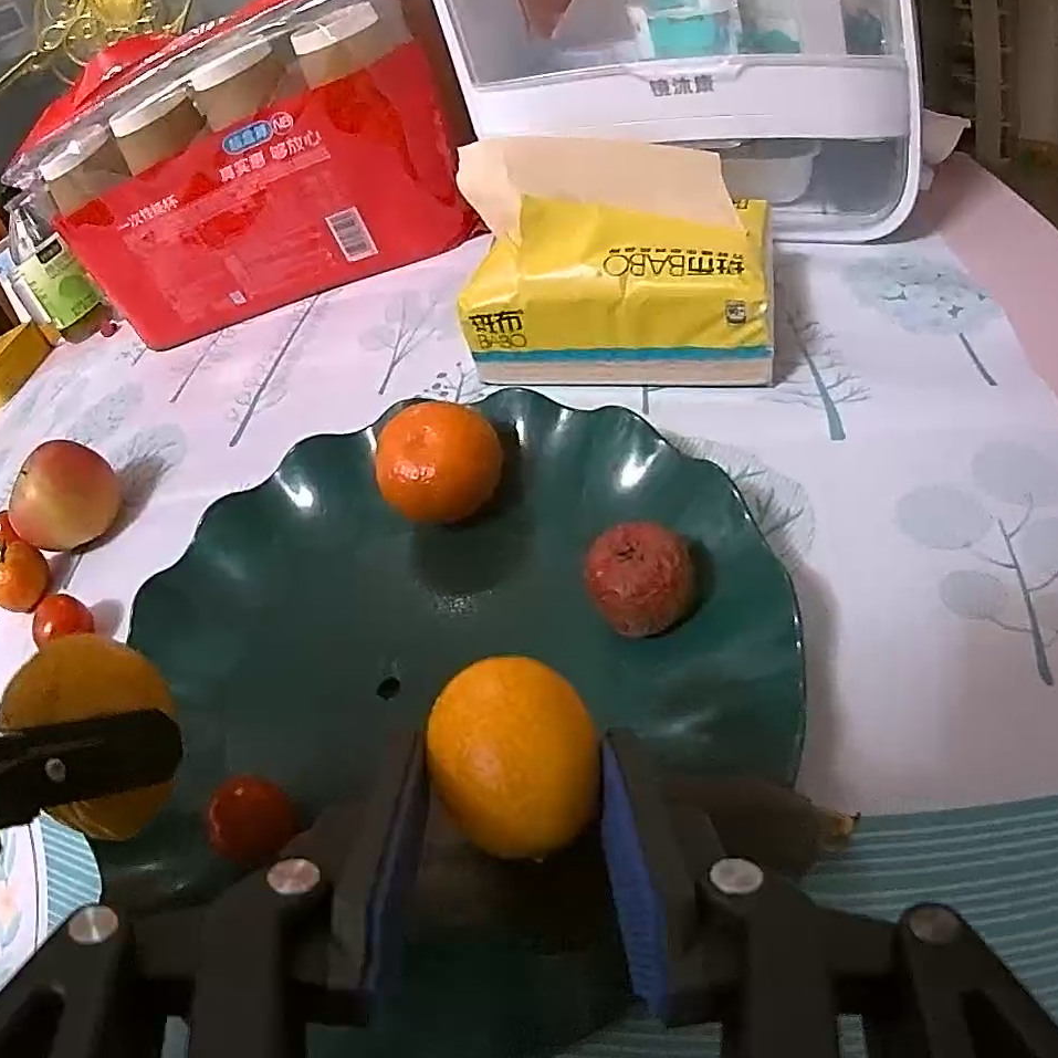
Prompt: Which direction, right or left in the image, do you nudge the small orange at (437,462) to move it farther from the yellow fruit at (80,677)? Return JSON.
Response: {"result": "right"}

Prompt: Told to pick the object farther left in the photo, which should the robot choose: the yellow fruit at (80,677) or the small orange at (437,462)? Return JSON.
Response: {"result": "the yellow fruit"}

